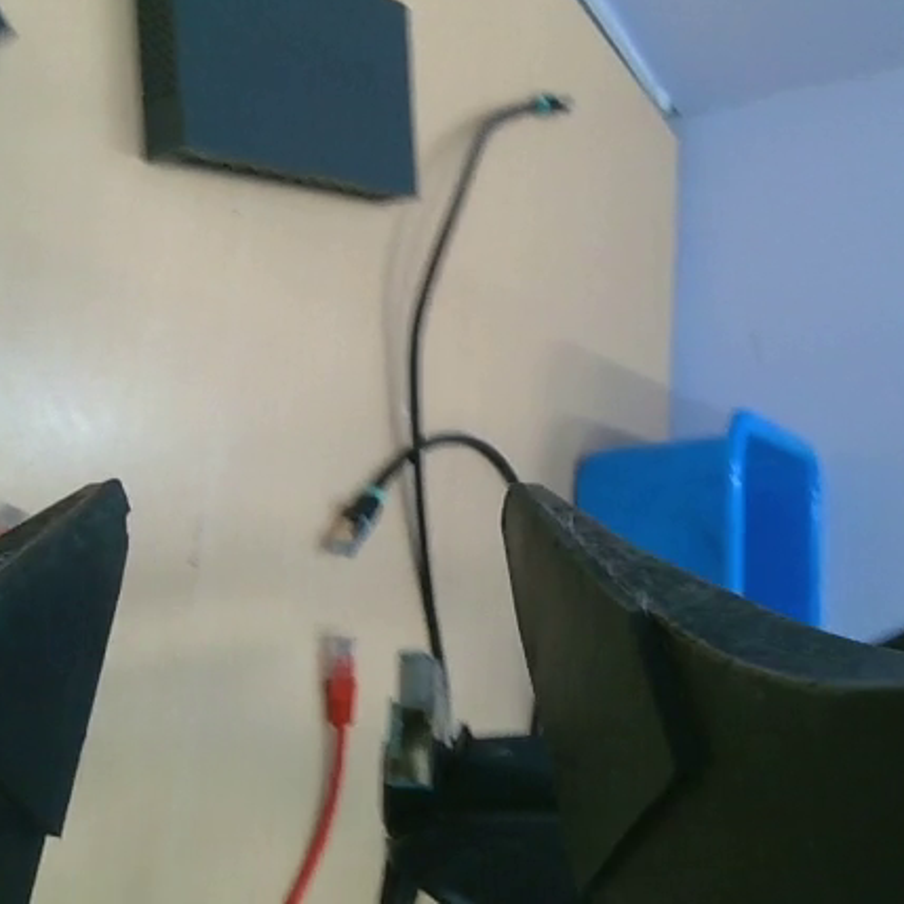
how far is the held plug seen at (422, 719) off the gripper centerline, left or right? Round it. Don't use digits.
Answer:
Right by two centimetres.
